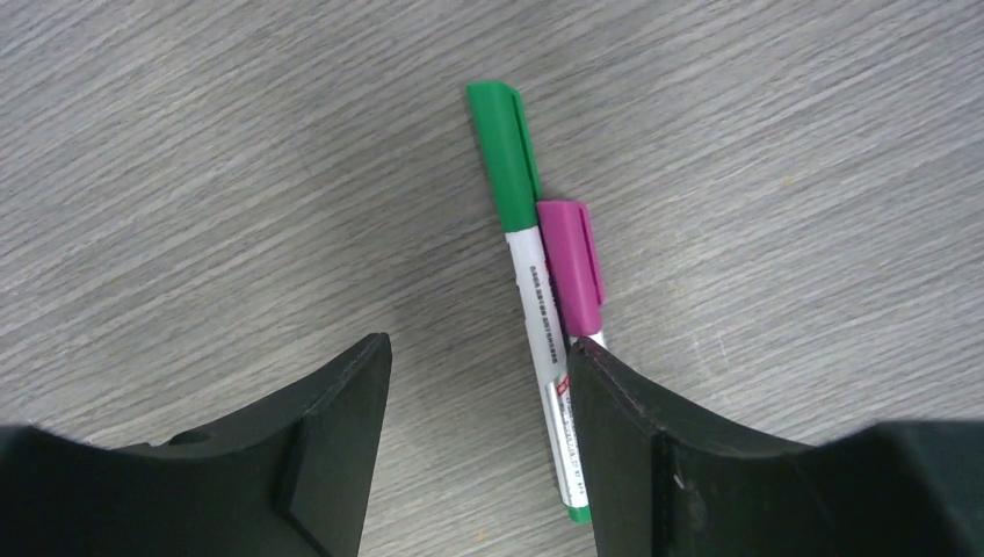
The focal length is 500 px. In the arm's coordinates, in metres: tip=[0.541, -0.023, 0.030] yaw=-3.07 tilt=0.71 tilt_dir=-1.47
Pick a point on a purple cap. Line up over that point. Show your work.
Purple cap: at (565, 219)
Where the gripper would land: (477, 336)
Error right in the picture ≈ 0.026 m
Error up in the picture ≈ 0.037 m
Picture right, in the arm's axes = (cos(yaw), sin(yaw)) = (cos(-3.07), sin(-3.07)) = (-0.997, -0.072)
Picture up, in the arm's axes = (-sin(yaw), cos(yaw)) = (0.072, -0.997)
Move = error right × picture right + error up × picture up = 0.026 × (-0.997, -0.072) + 0.037 × (0.072, -0.997) = (-0.023, -0.039) m
Goal = tip + move = (0.541, -0.023) + (-0.023, -0.039) = (0.518, -0.062) m
Length of the move = √((-0.023)² + (-0.039)²) = 0.045 m
Lined up already (within 0.02 m)? 0.045 ≥ 0.02, so no
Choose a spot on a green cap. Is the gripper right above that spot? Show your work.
Green cap: at (493, 98)
Where the gripper would land: (477, 336)
Error right in the picture ≈ 0.006 m
Error up in the picture ≈ 0.070 m
Picture right, in the arm's axes = (cos(yaw), sin(yaw)) = (cos(-3.07), sin(-3.07)) = (-0.997, -0.072)
Picture up, in the arm's axes = (-sin(yaw), cos(yaw)) = (0.072, -0.997)
Move = error right × picture right + error up × picture up = 0.006 × (-0.997, -0.072) + 0.070 × (0.072, -0.997) = (-0.001, -0.070) m
Goal = tip + move = (0.541, -0.023) + (-0.001, -0.070) = (0.540, -0.093) m
Length of the move = √((-0.001)² + (-0.070)²) = 0.070 m
Lined up (within 0.02 m)? 0.070 ≥ 0.02, so no
